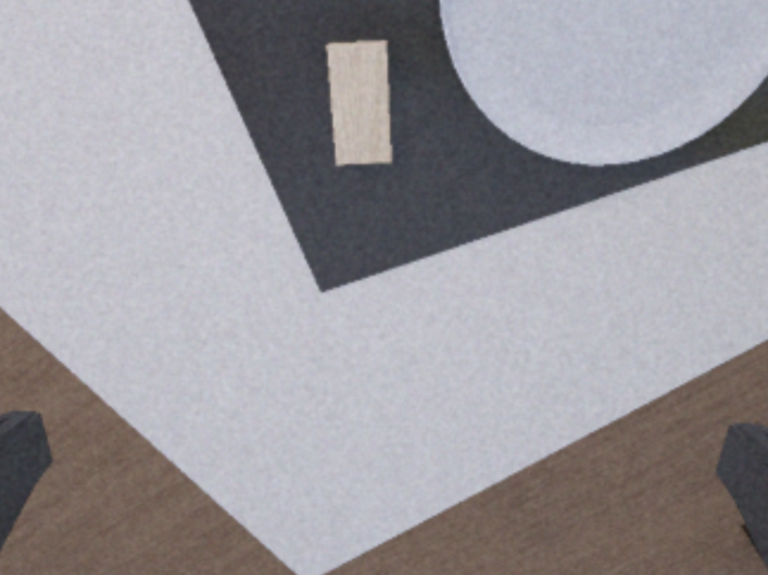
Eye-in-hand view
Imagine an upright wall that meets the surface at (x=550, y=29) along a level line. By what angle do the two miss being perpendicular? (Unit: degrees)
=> 0
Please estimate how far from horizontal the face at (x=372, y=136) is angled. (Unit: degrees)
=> 0
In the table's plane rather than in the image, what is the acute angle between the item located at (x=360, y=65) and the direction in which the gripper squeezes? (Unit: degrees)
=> 87
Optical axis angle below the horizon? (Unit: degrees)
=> 65
